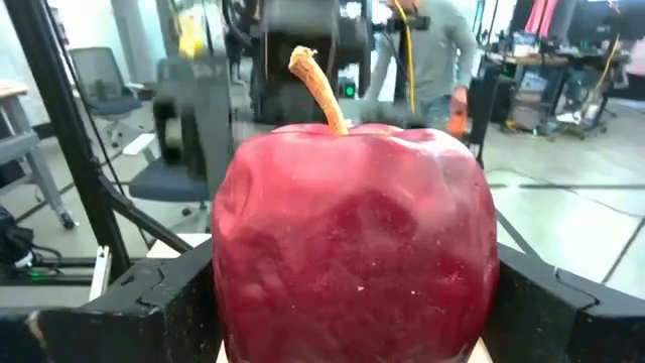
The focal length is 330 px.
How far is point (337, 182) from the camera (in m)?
0.068
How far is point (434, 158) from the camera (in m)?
0.073
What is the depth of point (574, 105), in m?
3.844
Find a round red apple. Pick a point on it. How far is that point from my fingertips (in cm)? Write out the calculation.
Where the fingertips would meet: at (351, 238), depth ≈ 10.9 cm
Round red apple: at (355, 242), depth ≈ 6.7 cm
Ahead = object depth - fingertip depth = 6.7 - 10.9 = -4.2 cm
Right of the fingertips ≈ -0.3 cm
Down from the fingertips ≈ -0.6 cm
Total distance = √(ahead² + right² + down²) = √((-4.2)² + (-0.3)² + (-0.6)²) = 4.3 cm
